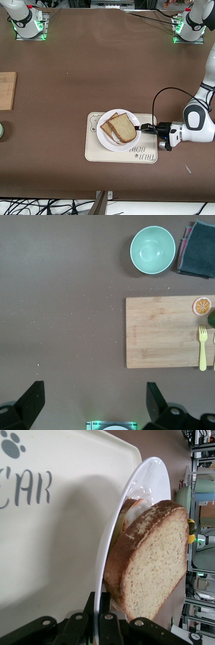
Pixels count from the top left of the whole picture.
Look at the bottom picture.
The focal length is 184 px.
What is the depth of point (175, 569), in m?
0.195
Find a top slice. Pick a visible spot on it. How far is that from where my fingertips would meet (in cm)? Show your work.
Where the fingertips would meet: pixel (98, 602), depth: about 16.4 cm
Top slice: pixel (154, 560), depth: about 15.2 cm
Forward = object depth - fingertip depth = 15.2 - 16.4 = -1.2 cm
Right of the fingertips: about 4.7 cm
Down from the fingertips: about -4.0 cm
Total distance = sqrt(forward^2 + right^2 + down^2) = sqrt((-1.2)^2 + 4.7^2 + (-4.0)^2) = 6.3 cm
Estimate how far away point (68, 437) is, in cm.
19.4
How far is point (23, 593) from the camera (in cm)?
15.7
